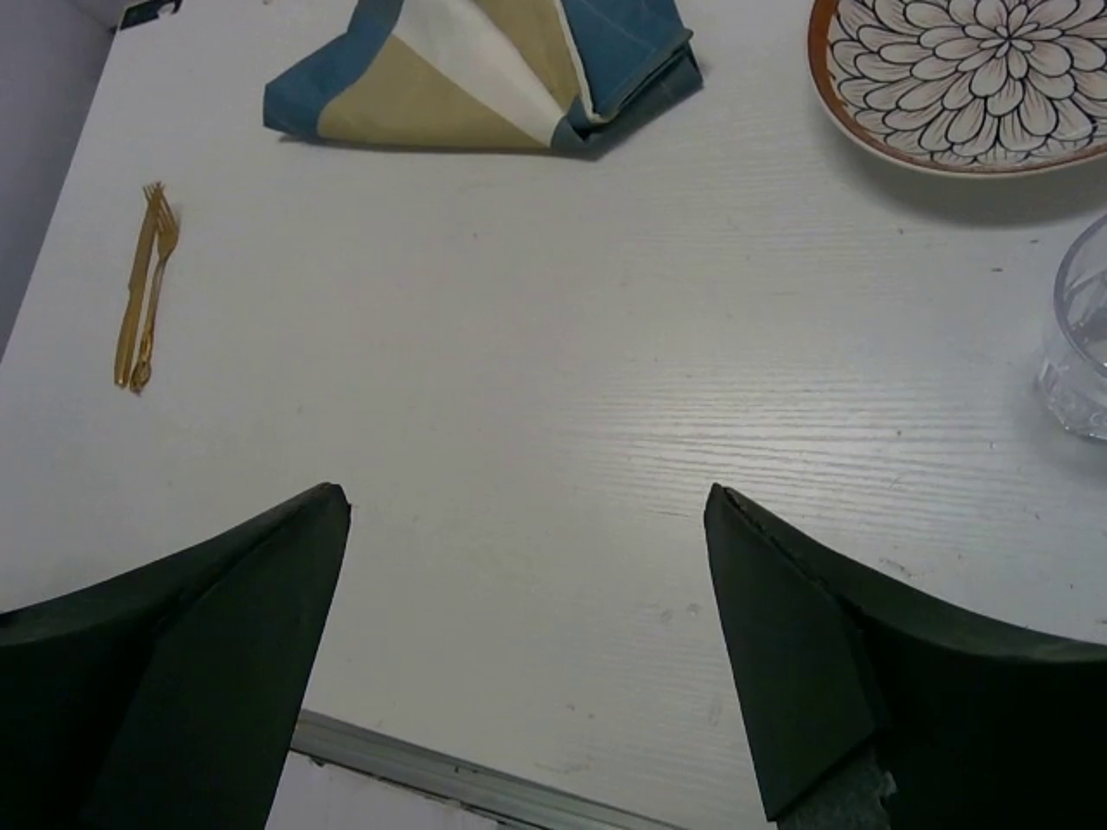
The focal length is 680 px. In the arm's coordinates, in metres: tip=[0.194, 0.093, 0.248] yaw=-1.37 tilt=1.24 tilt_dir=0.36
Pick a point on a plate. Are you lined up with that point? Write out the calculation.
Plate: at (955, 87)
Where the gripper would land if it went straight down: (730, 585)
Error right in the image ≈ 0.146 m
Error up in the image ≈ 0.265 m
Image right, in the arm's axes = (cos(yaw), sin(yaw)) = (cos(-1.37), sin(-1.37)) = (0.199, -0.980)
Image up, in the arm's axes = (-sin(yaw), cos(yaw)) = (0.980, 0.199)
Move = error right · image right + error up · image up = 0.146 · (0.199, -0.980) + 0.265 · (0.980, 0.199) = (0.289, -0.090) m
Goal = tip + move = (0.194, 0.093) + (0.289, -0.090) = (0.483, 0.003) m
Distance to move = √(0.289² + (-0.090)²) = 0.303 m
Lined up (within 0.02 m)? 0.303 ≥ 0.02, so no
